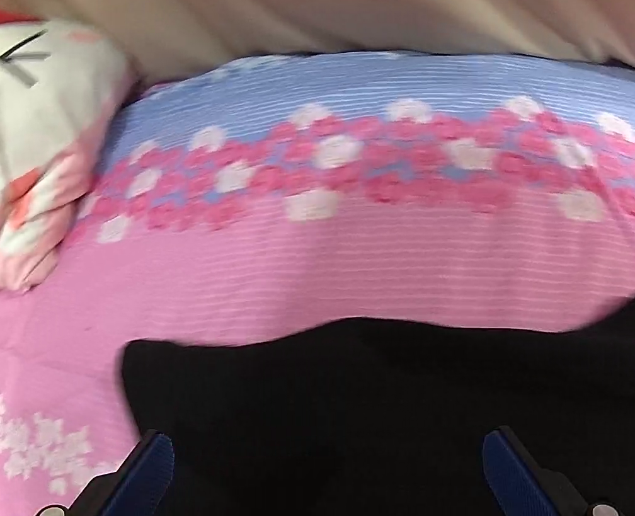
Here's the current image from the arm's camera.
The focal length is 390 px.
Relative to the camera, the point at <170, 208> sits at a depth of 325mm.
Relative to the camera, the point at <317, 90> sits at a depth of 359mm.
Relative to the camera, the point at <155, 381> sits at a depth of 187mm.
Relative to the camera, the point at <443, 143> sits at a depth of 287mm.
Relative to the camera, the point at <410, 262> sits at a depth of 238mm.
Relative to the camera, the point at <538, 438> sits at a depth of 151mm.
